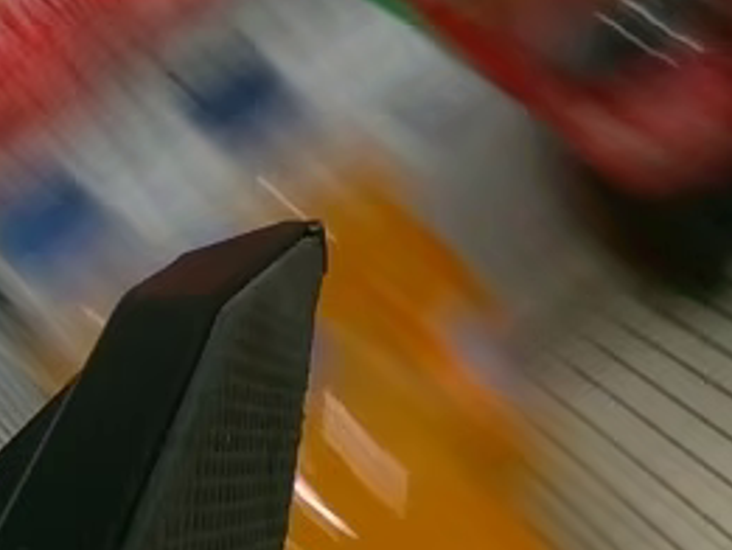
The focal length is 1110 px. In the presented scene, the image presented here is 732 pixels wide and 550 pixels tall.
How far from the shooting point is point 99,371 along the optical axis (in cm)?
7.6

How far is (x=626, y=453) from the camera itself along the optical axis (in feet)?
1.186

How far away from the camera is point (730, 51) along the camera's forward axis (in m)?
0.314

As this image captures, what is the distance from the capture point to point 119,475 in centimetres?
6.8

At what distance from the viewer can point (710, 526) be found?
1.044 ft

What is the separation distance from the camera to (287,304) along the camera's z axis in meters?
0.096

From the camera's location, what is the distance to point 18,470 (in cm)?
7.1

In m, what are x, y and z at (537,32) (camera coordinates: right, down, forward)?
(0.052, -0.074, 0.331)

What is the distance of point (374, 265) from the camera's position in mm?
327

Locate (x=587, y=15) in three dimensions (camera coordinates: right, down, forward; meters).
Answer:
(0.065, -0.077, 0.320)

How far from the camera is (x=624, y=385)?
386 millimetres

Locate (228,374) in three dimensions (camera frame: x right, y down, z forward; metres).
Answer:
(-0.009, 0.007, 0.079)
